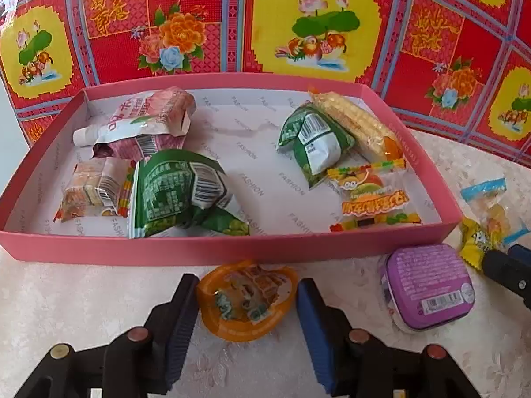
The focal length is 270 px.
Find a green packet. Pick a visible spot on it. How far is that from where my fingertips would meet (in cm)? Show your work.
Where the fingertips would meet: pixel (246, 284), depth ≈ 13.1 cm
Green packet: pixel (180, 188), depth ≈ 11.5 cm
Ahead = object depth - fingertip depth = 11.5 - 13.1 = -1.6 cm
Right of the fingertips ≈ -2.9 cm
Down from the fingertips ≈ -4.6 cm
Straight-line distance = √(ahead² + right² + down²) = √((-1.6)² + (-2.9)² + (-4.6)²) = 5.7 cm
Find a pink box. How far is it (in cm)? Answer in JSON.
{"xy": [20, 224], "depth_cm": 13.1}
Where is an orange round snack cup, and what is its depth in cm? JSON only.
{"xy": [244, 299], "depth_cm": 10.9}
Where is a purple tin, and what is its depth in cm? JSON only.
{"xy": [425, 282], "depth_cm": 11.3}
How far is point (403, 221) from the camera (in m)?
0.125
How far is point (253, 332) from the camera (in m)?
0.106
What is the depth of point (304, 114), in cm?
16.7
